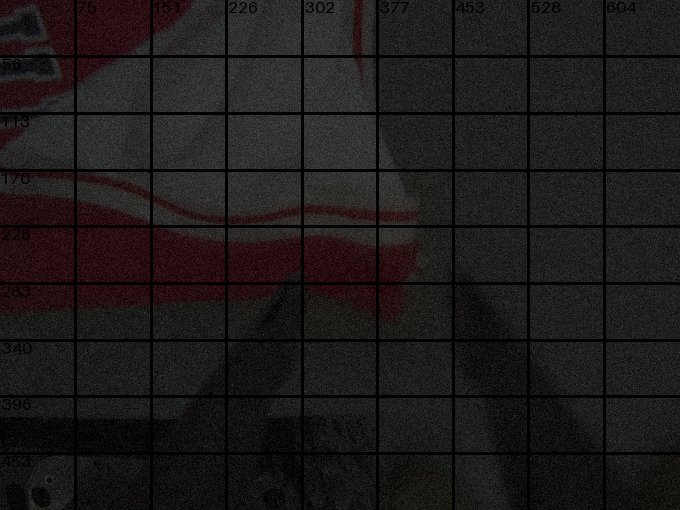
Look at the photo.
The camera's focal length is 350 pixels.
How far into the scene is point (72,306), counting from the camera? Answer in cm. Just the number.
15

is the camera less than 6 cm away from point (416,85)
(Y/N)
N

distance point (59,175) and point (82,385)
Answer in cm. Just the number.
10

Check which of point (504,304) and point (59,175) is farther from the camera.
point (504,304)

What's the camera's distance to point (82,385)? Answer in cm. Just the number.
17

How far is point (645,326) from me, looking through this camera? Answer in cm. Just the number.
17

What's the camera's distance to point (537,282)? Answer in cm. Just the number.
16

